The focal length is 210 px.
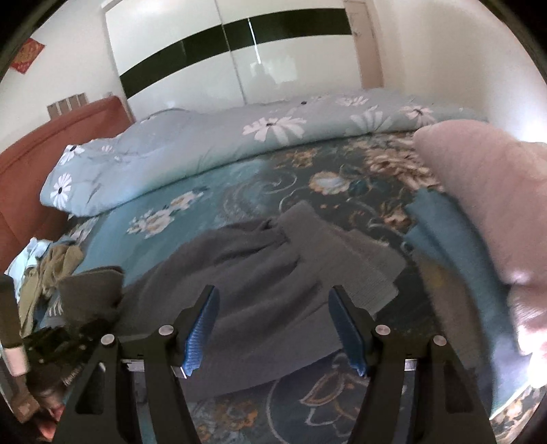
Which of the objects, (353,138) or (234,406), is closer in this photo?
(234,406)

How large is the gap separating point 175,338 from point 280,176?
1.249 ft

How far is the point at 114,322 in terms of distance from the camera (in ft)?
0.602

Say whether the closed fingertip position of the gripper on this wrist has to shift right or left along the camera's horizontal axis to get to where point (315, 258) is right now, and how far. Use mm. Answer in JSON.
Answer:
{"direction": "right", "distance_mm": 38}

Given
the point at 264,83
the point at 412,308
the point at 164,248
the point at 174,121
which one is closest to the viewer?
the point at 412,308

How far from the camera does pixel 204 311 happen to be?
9.1cm

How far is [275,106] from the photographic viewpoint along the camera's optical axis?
0.936 meters

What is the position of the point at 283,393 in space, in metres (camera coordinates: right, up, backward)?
(0.009, -0.129, -0.134)

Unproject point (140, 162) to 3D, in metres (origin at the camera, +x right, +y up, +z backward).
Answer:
(-0.547, 0.297, -0.707)

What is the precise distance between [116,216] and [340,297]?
693 millimetres

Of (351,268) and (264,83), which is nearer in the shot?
(351,268)

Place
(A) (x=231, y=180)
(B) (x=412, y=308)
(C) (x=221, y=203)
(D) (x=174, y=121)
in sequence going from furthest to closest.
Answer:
1. (D) (x=174, y=121)
2. (A) (x=231, y=180)
3. (C) (x=221, y=203)
4. (B) (x=412, y=308)

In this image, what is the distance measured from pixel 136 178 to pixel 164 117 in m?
0.877

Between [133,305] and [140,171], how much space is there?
0.589m

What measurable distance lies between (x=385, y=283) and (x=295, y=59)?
184.5 cm

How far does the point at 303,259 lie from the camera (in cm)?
19.6

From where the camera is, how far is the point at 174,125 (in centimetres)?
109.6

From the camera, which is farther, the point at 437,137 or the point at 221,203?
the point at 221,203

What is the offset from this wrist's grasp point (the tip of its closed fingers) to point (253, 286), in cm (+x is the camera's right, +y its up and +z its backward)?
(-1.9, -1.1, -5.9)

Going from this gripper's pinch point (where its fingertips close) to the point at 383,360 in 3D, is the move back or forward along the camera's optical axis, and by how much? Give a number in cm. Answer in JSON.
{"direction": "back", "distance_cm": 7.4}

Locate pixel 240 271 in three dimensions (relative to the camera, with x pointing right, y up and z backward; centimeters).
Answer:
(-3.2, -3.7, -20.3)

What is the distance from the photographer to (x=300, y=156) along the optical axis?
1.522 ft

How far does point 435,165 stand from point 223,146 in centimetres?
51.3

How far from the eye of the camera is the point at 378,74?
2315mm

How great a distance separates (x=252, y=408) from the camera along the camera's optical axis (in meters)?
0.128

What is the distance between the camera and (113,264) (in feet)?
1.133

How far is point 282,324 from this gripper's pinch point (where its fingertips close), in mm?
48
